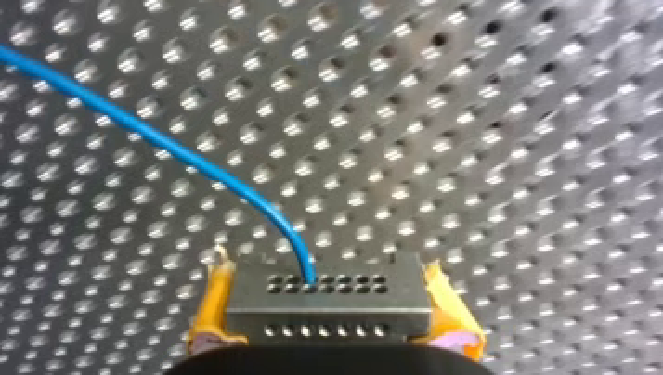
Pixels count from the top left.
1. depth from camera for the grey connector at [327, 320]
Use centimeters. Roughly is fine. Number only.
11
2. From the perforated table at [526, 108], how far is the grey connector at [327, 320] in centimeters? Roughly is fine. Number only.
15
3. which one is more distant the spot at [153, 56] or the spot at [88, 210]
spot at [88, 210]
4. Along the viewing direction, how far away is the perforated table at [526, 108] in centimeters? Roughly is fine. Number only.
23
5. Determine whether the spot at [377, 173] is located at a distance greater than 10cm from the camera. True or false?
true
